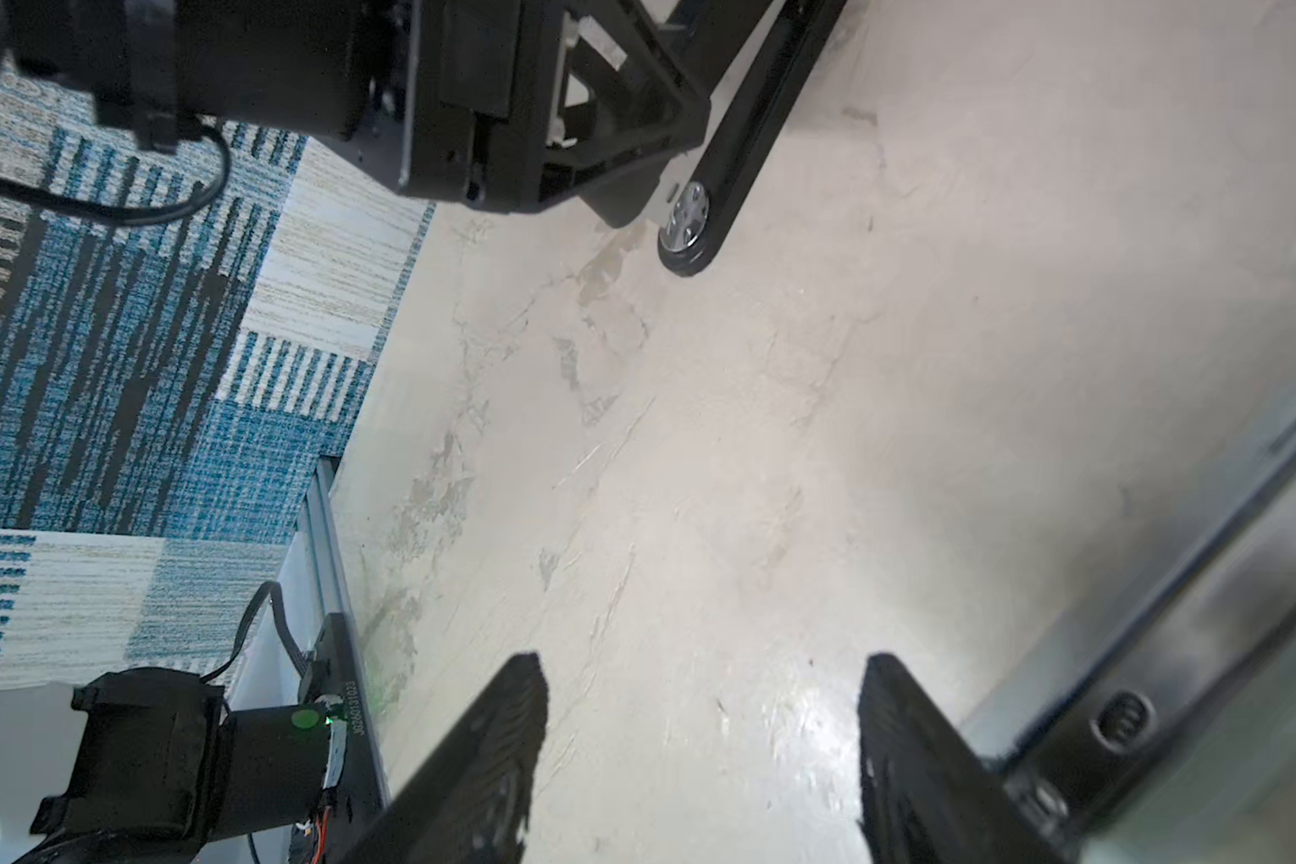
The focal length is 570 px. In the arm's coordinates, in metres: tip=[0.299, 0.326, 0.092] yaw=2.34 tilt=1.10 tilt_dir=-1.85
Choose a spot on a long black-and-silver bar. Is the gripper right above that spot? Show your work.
Long black-and-silver bar: pixel (1217, 569)
Where the gripper would land: (905, 670)
Gap right in the image ≈ 0.068 m
Gap up in the image ≈ 0.017 m
Image right, in the arm's axes = (cos(yaw), sin(yaw)) = (cos(2.34), sin(2.34)) = (-0.696, 0.718)
Image up, in the arm's axes = (-sin(yaw), cos(yaw)) = (-0.718, -0.696)
Move = gap right × image right + gap up × image up = 0.068 × (-0.696, 0.718) + 0.017 × (-0.718, -0.696) = (-0.060, 0.037) m
New position = tip + move = (0.299, 0.326) + (-0.060, 0.037) = (0.239, 0.363) m
Distance to move = √((-0.060)² + 0.037²) = 0.070 m
Lined up (within 0.02 m)? 0.070 ≥ 0.02, so no
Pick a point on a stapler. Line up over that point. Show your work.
Stapler: pixel (768, 67)
Where the gripper would land: (905, 670)
Gap right in the image ≈ -0.017 m
Gap up in the image ≈ 0.199 m
Image right, in the arm's axes = (cos(yaw), sin(yaw)) = (cos(2.34), sin(2.34)) = (-0.696, 0.718)
Image up, in the arm's axes = (-sin(yaw), cos(yaw)) = (-0.718, -0.696)
Move = gap right × image right + gap up × image up = -0.017 × (-0.696, 0.718) + 0.199 × (-0.718, -0.696) = (-0.131, -0.151) m
New position = tip + move = (0.299, 0.326) + (-0.131, -0.151) = (0.168, 0.175) m
Distance to move = √((-0.131)² + (-0.151)²) = 0.200 m
Lined up already (within 0.02 m)? 0.200 ≥ 0.02, so no
